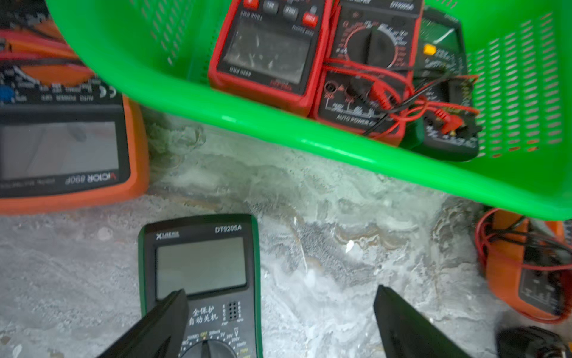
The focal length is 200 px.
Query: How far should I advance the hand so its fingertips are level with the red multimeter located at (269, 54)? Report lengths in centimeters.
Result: 10.6cm
